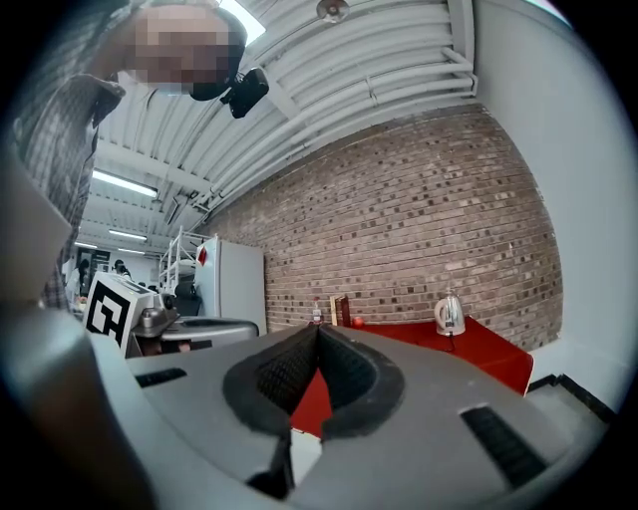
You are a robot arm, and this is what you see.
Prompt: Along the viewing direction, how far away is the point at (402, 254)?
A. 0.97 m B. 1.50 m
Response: A. 0.97 m

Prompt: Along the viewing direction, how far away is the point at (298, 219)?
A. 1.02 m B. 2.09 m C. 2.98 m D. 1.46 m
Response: D. 1.46 m

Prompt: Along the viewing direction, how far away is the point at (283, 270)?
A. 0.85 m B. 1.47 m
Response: B. 1.47 m

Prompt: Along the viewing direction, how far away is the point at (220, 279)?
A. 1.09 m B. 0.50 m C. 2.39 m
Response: A. 1.09 m

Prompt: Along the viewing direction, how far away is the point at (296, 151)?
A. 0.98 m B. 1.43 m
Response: B. 1.43 m

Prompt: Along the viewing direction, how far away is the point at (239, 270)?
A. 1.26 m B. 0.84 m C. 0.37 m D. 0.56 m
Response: A. 1.26 m

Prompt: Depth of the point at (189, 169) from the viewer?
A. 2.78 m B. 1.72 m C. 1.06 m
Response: B. 1.72 m

